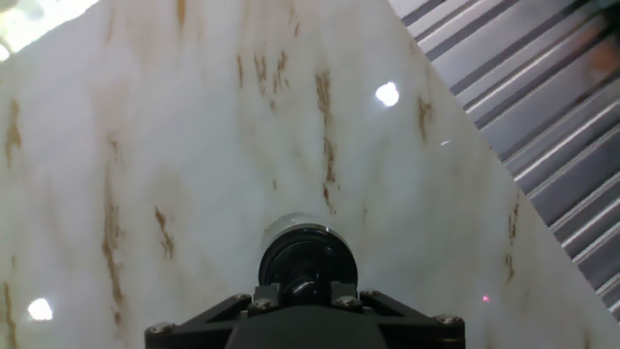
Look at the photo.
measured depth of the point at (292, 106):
0.39 m
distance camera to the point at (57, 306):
0.36 m
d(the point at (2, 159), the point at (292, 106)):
0.25 m
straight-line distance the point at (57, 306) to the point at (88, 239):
0.06 m
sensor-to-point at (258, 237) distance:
0.38 m
